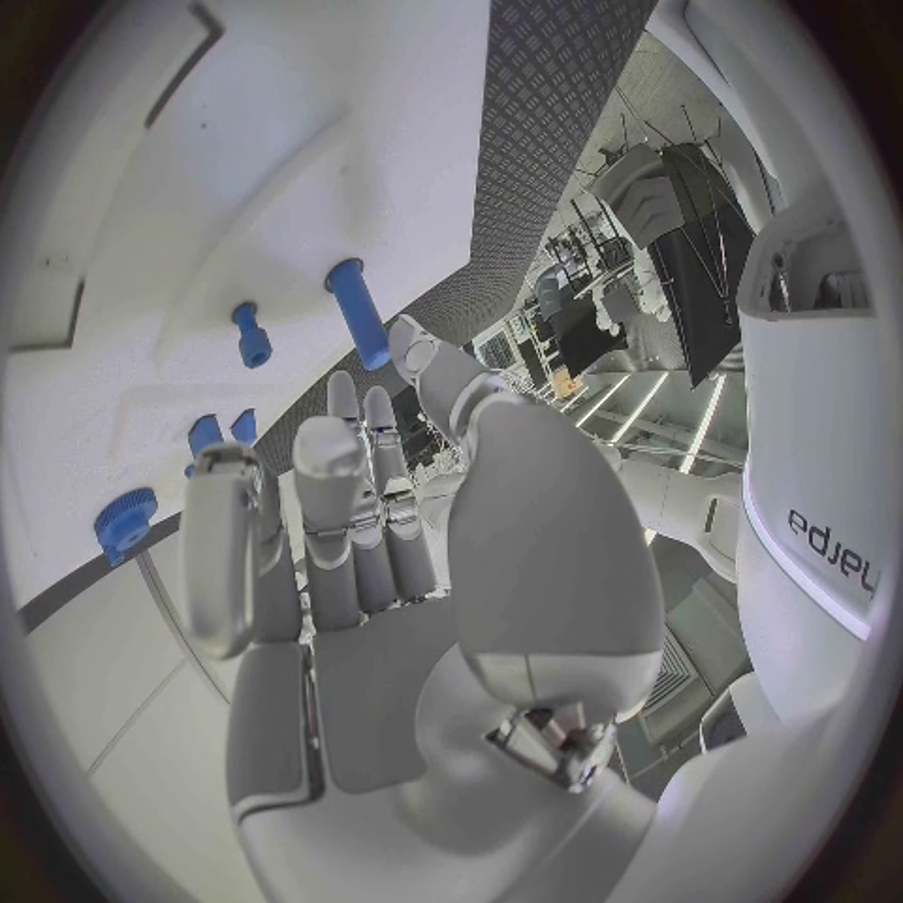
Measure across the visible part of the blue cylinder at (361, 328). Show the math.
True span ≈ 4.6 cm
Edges: (340, 264), (375, 367)
Apparent span = √((375 - 340)² + (367 - 264)²) = 109 px
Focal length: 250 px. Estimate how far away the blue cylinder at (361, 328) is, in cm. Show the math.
Depth = focal length × true span / apparent span = 250 × 4.6 / 109 = 10.6 cm
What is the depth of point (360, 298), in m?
0.109
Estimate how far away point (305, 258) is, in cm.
8.7
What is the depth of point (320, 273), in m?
0.102
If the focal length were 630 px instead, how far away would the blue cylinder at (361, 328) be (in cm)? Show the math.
Depth = focal length × true span / apparent span = 630 × 4.6 / 109 = 26.6 cm
